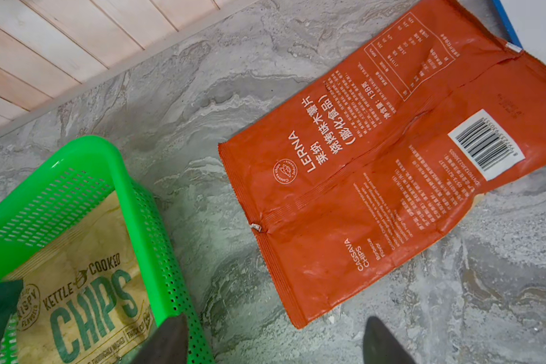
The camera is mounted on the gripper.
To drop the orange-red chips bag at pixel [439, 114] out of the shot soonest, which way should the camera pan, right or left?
Left.

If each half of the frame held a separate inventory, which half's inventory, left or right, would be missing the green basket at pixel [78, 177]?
Right.

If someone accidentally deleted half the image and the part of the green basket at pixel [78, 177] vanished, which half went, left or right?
Left.

